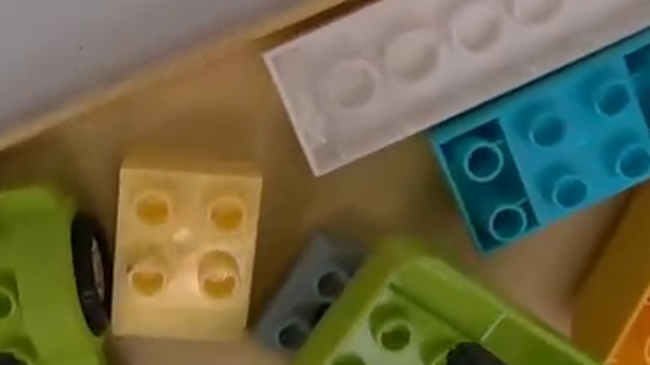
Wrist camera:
Q: Would the pale yellow block @ (189, 210) go between two walls 2 centimeters apart?
A: Nope
Q: Report the depth value at the pale yellow block @ (189, 210). [cm]
A: 15.9
